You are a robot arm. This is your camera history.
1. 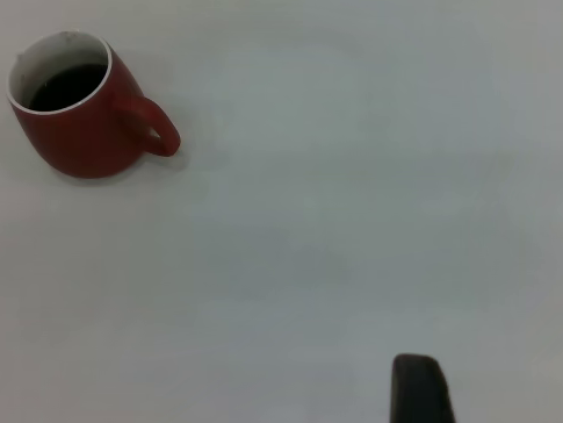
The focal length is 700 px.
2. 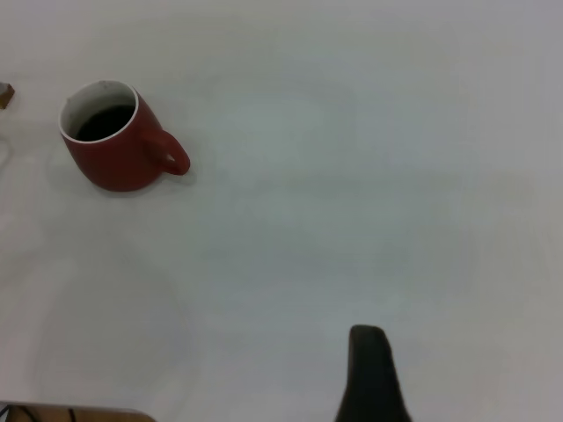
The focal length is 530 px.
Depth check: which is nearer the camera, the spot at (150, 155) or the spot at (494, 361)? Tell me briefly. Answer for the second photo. the spot at (494, 361)
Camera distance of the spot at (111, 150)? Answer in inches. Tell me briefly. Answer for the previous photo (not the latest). 21.5 inches, roughly.
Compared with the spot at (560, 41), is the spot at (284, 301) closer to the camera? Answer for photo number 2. Yes.
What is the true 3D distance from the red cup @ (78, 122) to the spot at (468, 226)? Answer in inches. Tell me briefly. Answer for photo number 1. approx 11.4 inches
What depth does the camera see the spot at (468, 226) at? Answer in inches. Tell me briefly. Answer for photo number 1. Roughly 20.3 inches from the viewpoint.
